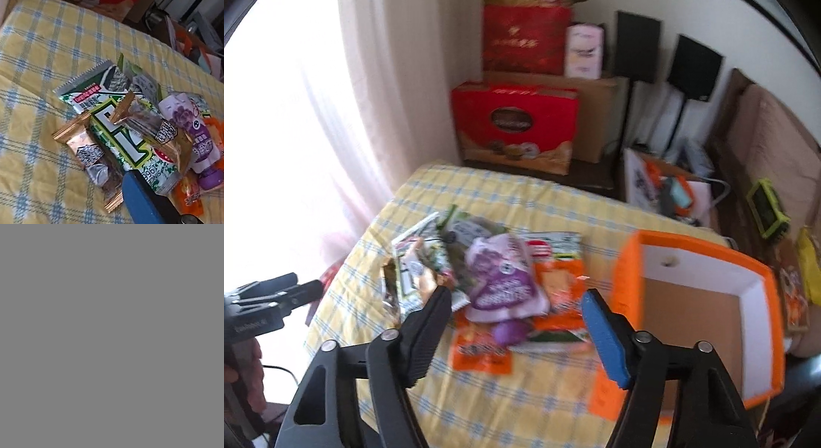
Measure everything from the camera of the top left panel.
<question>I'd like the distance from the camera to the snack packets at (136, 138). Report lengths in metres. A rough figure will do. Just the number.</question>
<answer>0.22</answer>
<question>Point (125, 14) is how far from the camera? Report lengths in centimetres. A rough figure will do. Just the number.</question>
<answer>62</answer>
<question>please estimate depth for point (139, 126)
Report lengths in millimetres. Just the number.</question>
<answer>211</answer>
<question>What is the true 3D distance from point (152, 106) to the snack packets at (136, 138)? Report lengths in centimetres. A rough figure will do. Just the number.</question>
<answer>4</answer>
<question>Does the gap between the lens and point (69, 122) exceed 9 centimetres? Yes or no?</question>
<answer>yes</answer>
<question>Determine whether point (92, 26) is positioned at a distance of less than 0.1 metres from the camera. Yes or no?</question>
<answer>no</answer>
